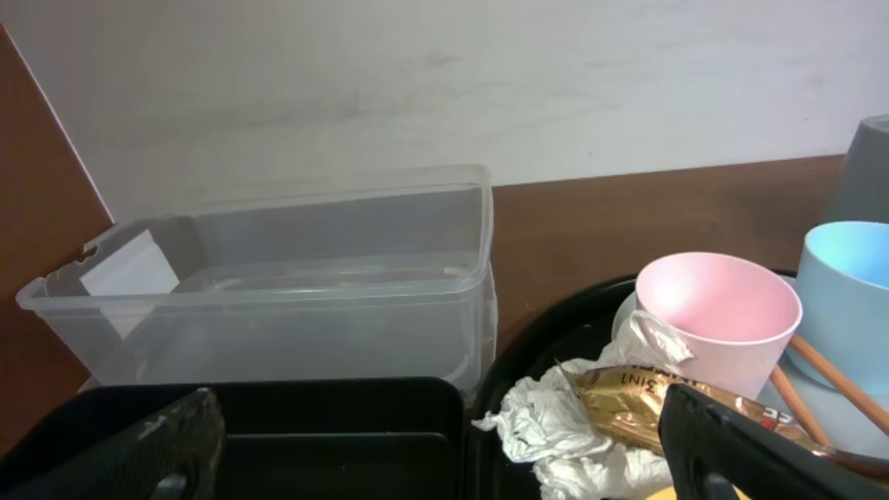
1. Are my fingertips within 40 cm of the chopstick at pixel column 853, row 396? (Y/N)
Y
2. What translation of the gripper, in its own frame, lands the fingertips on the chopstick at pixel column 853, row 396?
21.5 cm to the right, 10.0 cm down, 10.8 cm forward
